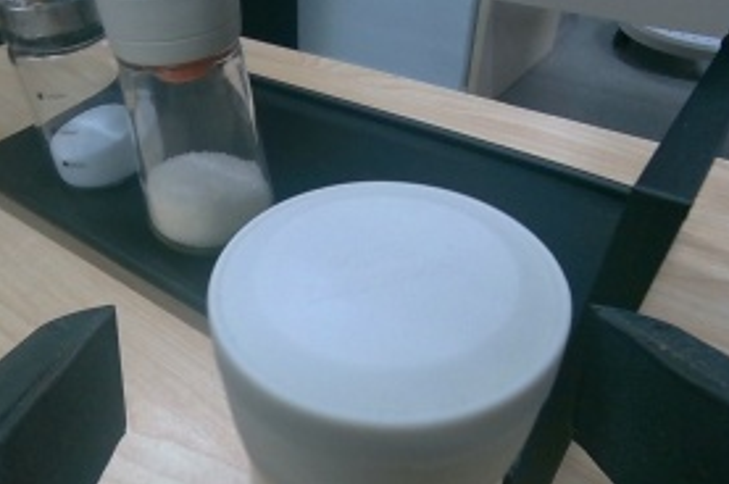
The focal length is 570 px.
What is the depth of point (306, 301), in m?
0.089
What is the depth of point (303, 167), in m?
0.345
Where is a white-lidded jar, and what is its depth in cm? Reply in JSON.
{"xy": [169, 19], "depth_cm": 21.0}
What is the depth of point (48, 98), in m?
0.304
